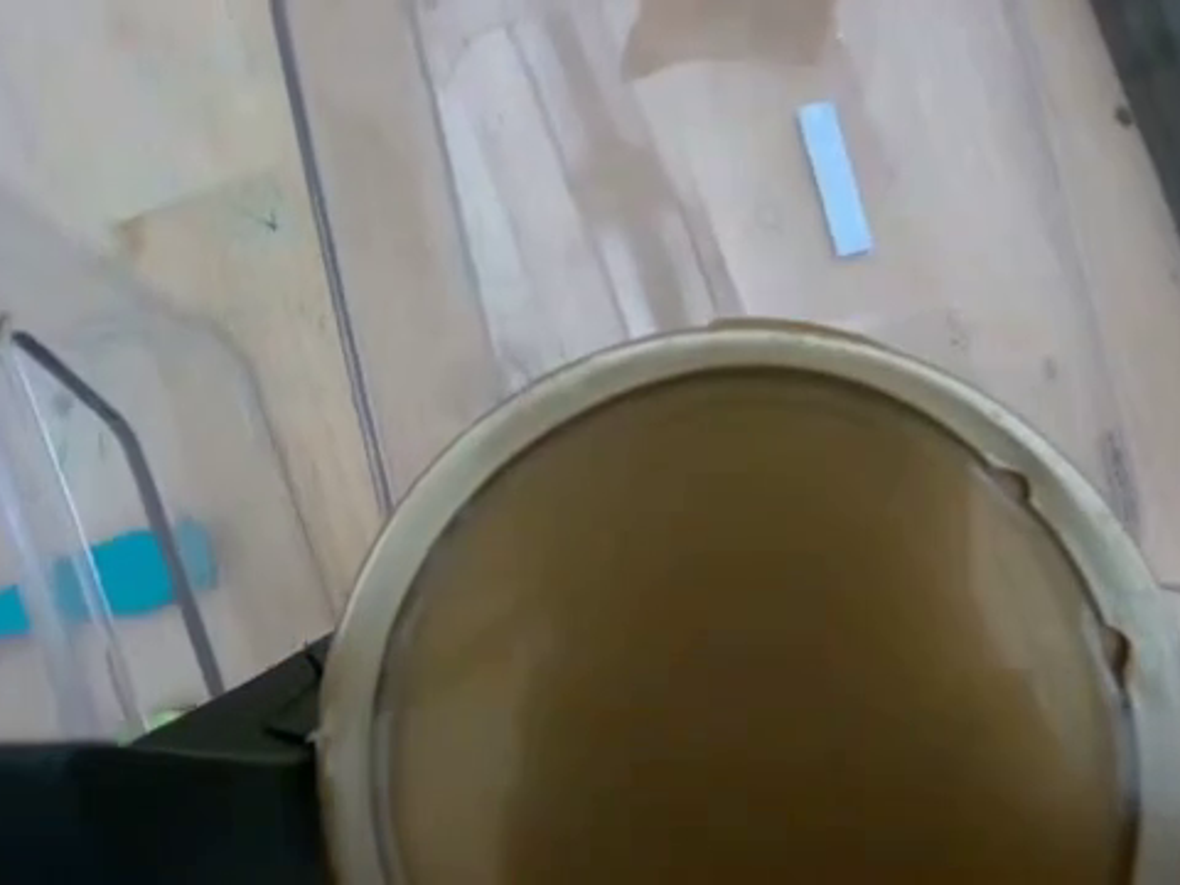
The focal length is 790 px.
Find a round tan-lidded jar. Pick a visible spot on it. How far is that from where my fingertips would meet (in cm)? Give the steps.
Where the fingertips would meet: pixel (709, 582), depth ≈ 10.9 cm
Round tan-lidded jar: pixel (753, 625), depth ≈ 5.5 cm
Ahead = object depth − fingertip depth = 5.5 − 10.9 = -5.4 cm
Right of the fingertips ≈ -0.2 cm
Down from the fingertips ≈ -0.6 cm
Straight-line distance = √(ahead² + right² + down²) = √((-5.4)² + (-0.2)² + (-0.6)²) = 5.4 cm
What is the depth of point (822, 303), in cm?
19.7
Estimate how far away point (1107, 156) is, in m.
0.199
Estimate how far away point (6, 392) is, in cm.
19.1
